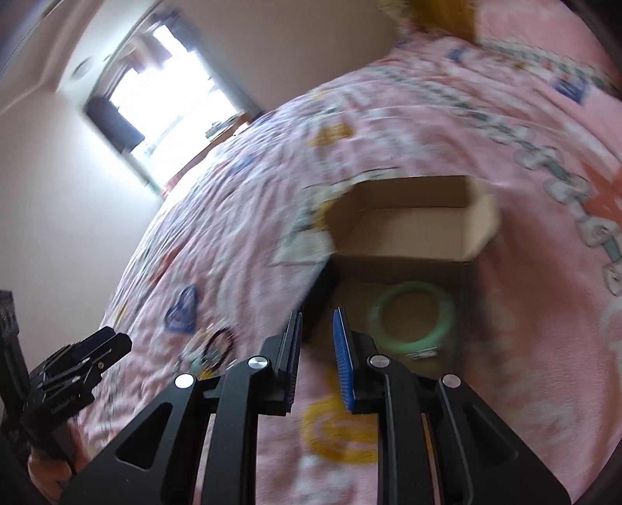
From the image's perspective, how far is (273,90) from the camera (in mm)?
1583

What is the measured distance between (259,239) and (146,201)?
2.190m

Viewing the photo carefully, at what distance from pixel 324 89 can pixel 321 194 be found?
912mm

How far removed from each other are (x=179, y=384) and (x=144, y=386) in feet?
1.509

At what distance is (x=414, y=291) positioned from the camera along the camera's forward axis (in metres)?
0.214

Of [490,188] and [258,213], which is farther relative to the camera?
[258,213]

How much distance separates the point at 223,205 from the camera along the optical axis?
0.632 m

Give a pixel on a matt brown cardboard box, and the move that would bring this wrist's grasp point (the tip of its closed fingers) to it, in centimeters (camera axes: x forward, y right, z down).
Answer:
(408, 237), offset (10.5, 9.8, -5.6)

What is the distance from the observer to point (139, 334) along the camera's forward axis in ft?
1.492

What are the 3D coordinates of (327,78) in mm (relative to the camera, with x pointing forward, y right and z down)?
(1437, 107, -1340)

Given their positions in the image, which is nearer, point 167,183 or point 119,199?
point 119,199

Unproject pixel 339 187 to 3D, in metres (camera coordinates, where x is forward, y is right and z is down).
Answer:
(0.385, 0.044, -0.115)

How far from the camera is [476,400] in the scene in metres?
0.053

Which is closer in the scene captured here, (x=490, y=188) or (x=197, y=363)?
(x=490, y=188)

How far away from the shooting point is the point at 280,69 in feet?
4.672

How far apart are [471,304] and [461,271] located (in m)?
0.031

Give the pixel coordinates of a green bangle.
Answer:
(414, 317)

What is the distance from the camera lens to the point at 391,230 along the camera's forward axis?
253 millimetres

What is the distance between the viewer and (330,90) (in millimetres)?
888
